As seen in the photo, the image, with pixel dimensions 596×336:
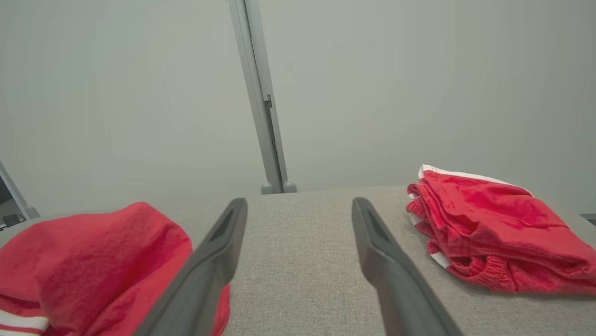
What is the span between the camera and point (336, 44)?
63.8 cm

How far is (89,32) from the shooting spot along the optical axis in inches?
26.86

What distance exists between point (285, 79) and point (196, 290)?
0.673m

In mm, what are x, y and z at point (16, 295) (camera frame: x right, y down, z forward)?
(-207, 93, 174)

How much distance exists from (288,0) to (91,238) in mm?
622

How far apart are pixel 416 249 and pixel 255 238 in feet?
0.643

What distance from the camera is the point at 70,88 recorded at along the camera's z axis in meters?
0.746

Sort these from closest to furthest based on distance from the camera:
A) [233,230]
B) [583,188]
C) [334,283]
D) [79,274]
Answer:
[233,230] → [79,274] → [334,283] → [583,188]

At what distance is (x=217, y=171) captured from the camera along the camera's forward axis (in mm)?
811

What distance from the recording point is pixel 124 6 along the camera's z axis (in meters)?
0.650

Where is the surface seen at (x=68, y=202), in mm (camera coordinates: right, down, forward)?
(-844, 127, 920)

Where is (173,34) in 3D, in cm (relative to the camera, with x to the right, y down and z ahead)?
(-31.6, -33.8, 66.7)

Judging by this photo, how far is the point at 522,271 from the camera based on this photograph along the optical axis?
0.217 metres

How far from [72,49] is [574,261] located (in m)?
1.060

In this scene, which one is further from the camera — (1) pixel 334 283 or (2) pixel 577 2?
(2) pixel 577 2

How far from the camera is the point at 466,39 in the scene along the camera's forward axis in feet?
1.960

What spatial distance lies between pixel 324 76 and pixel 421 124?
0.281 meters

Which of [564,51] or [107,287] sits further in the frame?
[564,51]

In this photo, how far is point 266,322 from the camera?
0.223 metres

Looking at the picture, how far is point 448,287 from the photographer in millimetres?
236

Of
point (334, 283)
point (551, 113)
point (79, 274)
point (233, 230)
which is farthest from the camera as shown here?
point (551, 113)

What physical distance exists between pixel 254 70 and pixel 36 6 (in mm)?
606

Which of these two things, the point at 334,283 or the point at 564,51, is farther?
the point at 564,51
